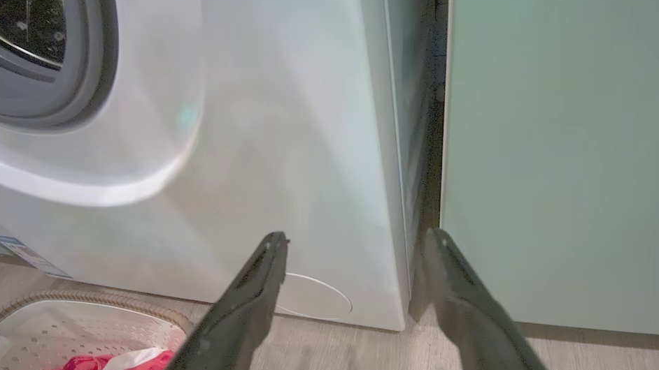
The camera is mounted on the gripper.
camera to the grey gasket at x=81, y=39 distance pls
a. 4 inches b. 2 inches c. 9 inches
c. 9 inches
The pale green cabinet at x=605, y=129 or point x=559, y=317: which one is farther away from the camera?
a. point x=559, y=317 b. the pale green cabinet at x=605, y=129
a. point x=559, y=317
How far away does the white washing machine at x=269, y=109 sit from the point where this was shot?
a. 12 inches b. 8 inches c. 19 inches d. 5 inches
b. 8 inches
Check which of point x=490, y=345 and point x=164, y=135 is farther from the camera.
a. point x=490, y=345 b. point x=164, y=135
b. point x=164, y=135
